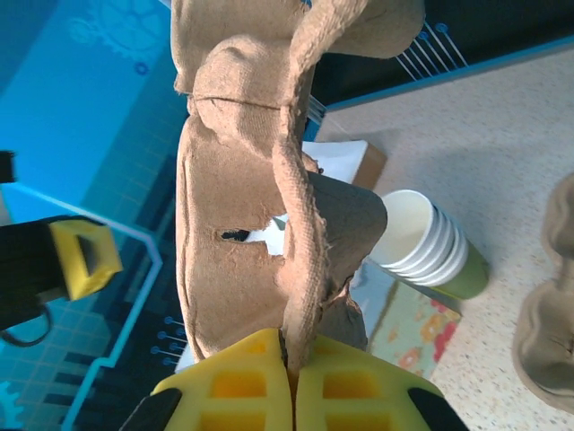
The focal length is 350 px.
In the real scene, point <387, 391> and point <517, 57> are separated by 66.7 cm, point to point.
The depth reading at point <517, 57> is 55.2 cm.
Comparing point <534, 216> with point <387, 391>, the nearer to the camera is point <387, 391>.
